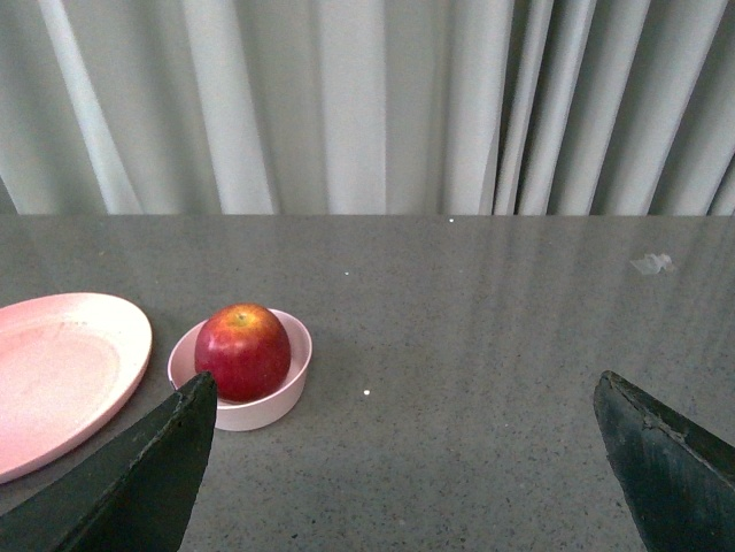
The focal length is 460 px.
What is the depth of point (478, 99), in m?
0.601
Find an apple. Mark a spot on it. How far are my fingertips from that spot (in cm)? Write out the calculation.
Where the fingertips would meet: at (403, 384), depth ≈ 10.0 cm
Apple: at (244, 345), depth ≈ 34.9 cm
Ahead = object depth − fingertip depth = 34.9 − 10.0 = 24.9 cm
Right of the fingertips ≈ -10.2 cm
Down from the fingertips ≈ 2.6 cm
Straight-line distance = √(ahead² + right² + down²) = √(24.9² + (-10.2)² + 2.6²) = 27.0 cm
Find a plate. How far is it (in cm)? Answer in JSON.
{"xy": [75, 350], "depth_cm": 44.9}
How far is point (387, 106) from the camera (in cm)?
61.8
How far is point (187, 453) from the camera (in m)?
0.086
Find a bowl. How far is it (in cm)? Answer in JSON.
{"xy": [236, 416], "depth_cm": 35.1}
